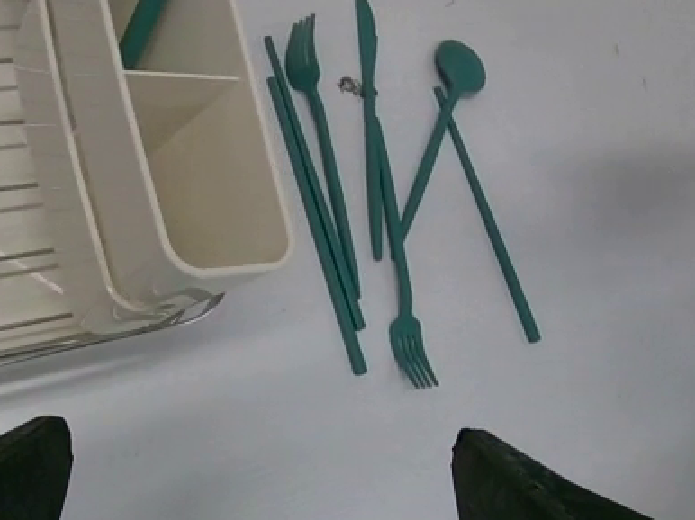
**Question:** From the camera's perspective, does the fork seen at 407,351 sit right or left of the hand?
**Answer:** Right.

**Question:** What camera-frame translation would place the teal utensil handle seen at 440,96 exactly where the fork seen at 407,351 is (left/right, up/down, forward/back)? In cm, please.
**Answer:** Left 3.0 centimetres, down 17.6 centimetres and back 4.0 centimetres.

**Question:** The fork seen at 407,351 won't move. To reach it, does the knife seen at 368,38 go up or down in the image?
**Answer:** Down.

